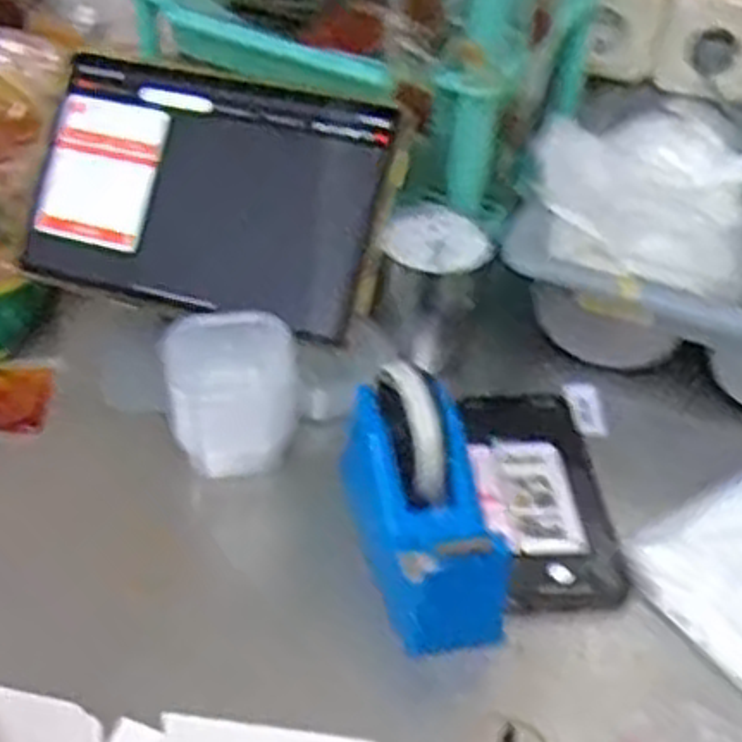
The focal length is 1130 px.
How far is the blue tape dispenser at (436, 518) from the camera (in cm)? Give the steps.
Opposite edges: (383, 366), (485, 646)
True size ~ 17.3 cm
Size in pixels = sqrt((485 - 383)**2 + (646 - 366)**2) = 298 px
Distance = focal length * true size / size in pixels = 1130 * 17.3 / 298 = 65.6 cm
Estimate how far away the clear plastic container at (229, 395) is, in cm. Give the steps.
Opposite edges: (229, 313), (229, 479)
True size ~ 10.8 cm
Size in pixels = 479 - 313 = 166 px
Distance = focal length * true size / size in pixels = 1130 * 10.8 / 166 = 73.5 cm
